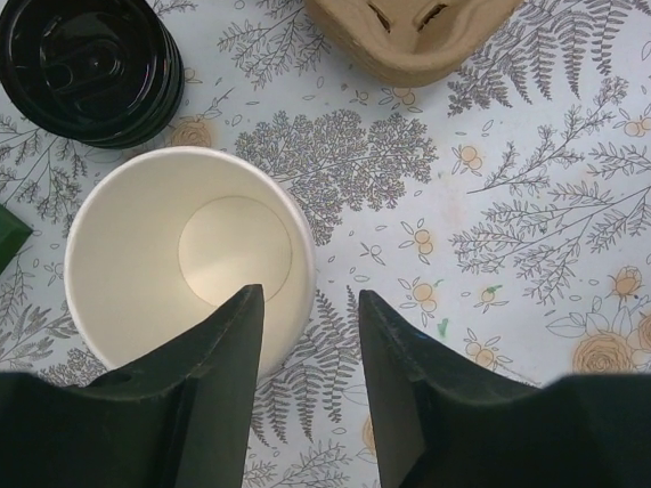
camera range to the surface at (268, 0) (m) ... 0.287
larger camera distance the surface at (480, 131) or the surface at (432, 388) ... surface at (480, 131)
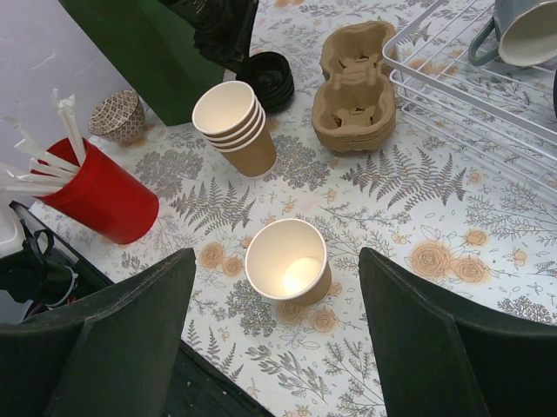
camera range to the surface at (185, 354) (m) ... 0.440
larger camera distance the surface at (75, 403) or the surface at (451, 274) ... surface at (451, 274)
